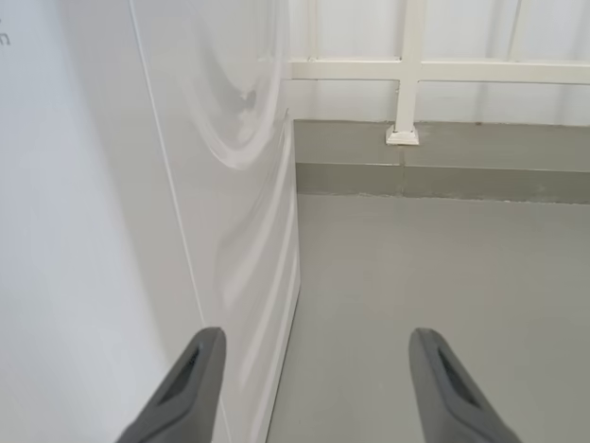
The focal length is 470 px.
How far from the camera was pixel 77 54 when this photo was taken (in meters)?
0.174

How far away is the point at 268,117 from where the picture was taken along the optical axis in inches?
19.80

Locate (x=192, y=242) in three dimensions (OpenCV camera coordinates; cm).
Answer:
(-6.3, 1.3, 28.1)

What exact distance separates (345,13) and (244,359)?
941 millimetres

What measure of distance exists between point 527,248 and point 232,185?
72.5cm

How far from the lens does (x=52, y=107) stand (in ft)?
0.589

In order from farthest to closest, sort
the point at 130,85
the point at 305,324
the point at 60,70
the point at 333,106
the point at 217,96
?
1. the point at 333,106
2. the point at 305,324
3. the point at 217,96
4. the point at 130,85
5. the point at 60,70

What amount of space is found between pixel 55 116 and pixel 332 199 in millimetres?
930

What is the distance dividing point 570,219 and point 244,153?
0.846 m

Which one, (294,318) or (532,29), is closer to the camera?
(294,318)

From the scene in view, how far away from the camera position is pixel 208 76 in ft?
1.013

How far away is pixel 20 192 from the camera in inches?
7.89

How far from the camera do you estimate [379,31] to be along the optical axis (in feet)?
3.713

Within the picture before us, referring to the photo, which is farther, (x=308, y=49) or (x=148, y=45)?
(x=308, y=49)

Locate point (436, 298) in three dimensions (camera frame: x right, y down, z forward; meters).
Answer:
(0.238, 0.131, 0.771)

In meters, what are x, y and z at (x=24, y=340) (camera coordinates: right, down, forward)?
(-0.152, 0.066, 0.251)

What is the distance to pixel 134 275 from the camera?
218 mm

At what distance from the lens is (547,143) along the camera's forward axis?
1124mm

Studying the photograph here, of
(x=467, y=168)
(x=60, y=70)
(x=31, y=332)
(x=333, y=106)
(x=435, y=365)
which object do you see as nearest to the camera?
(x=435, y=365)

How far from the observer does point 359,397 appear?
59.6cm

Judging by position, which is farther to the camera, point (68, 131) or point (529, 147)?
point (529, 147)

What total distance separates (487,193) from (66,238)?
3.255 ft

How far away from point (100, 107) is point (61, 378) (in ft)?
0.555
